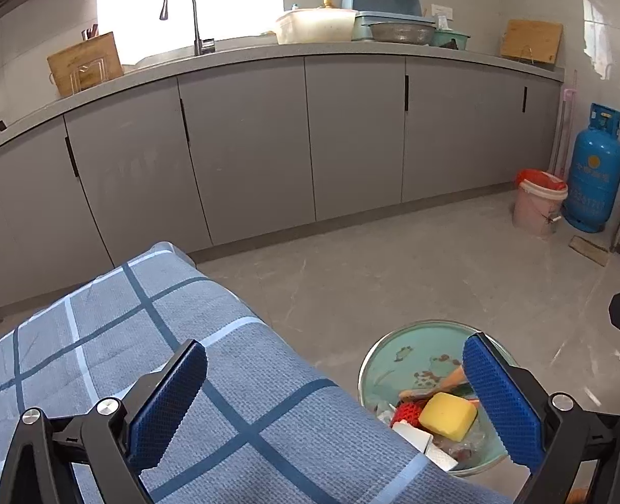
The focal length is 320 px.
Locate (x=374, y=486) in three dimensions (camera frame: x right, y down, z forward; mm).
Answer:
(39, 155, 164)

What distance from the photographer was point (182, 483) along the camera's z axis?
0.566ft

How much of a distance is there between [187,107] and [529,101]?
166.1 cm

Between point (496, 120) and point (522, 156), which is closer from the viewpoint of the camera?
point (496, 120)

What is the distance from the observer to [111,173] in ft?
3.00

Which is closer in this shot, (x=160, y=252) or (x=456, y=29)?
(x=160, y=252)

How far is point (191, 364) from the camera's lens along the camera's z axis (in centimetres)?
9.6

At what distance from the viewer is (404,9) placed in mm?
1172

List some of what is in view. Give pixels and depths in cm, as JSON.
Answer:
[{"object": "teal trash bin", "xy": [401, 354], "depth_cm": 42.6}, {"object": "grey kitchen counter", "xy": [284, 54], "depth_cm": 88.4}, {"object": "yellow sponge", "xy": [448, 416], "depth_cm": 33.5}, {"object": "blue checked cloth", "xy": [141, 354], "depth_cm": 27.6}]

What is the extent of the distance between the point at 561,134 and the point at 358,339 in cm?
171.6

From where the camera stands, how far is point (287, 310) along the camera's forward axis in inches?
39.69

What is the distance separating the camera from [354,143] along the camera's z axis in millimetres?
1150

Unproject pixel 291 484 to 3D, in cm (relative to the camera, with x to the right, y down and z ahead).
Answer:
(-1.5, 15.8, 17.3)

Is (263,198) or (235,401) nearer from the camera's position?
(235,401)

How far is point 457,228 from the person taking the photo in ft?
4.29

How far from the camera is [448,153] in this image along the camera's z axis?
51.36 inches

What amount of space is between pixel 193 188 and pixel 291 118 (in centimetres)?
42.0

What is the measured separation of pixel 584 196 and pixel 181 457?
5.830 ft
